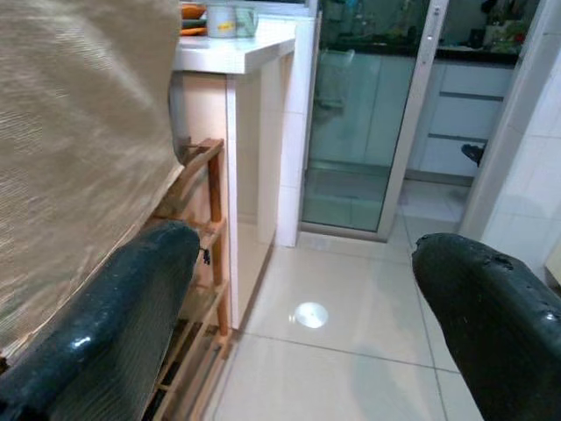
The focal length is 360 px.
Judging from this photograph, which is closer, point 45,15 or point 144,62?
point 45,15

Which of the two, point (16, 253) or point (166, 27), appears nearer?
point (16, 253)

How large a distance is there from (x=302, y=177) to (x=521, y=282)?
4.009ft

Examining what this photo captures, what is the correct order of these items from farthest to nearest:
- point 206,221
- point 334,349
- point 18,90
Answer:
point 334,349 > point 206,221 > point 18,90

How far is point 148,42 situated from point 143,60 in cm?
2.0

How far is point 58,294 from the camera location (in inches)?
12.83

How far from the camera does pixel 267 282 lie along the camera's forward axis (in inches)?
47.22

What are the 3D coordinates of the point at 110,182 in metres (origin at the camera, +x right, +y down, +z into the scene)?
(-0.180, -0.025, 0.377)

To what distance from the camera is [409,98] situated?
1.189 meters

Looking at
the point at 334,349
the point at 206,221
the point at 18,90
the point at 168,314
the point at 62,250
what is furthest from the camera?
the point at 334,349

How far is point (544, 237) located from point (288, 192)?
0.850 meters

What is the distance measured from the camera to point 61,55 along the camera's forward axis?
11.58 inches

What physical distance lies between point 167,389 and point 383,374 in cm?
56.1

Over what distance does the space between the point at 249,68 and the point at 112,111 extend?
1.096ft

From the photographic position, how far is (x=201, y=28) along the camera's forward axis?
925mm

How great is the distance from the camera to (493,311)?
0.229 feet

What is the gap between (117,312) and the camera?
0.198ft

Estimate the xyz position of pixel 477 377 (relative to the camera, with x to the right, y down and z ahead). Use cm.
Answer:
(4.3, 3.7, 7.7)

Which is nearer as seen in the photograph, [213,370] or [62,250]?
[62,250]

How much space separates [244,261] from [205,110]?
1.301ft

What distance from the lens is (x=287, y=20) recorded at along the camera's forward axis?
3.385 ft

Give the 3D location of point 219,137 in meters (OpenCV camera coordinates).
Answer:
(-0.117, -0.133, 0.686)

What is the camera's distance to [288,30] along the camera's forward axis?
1.042m
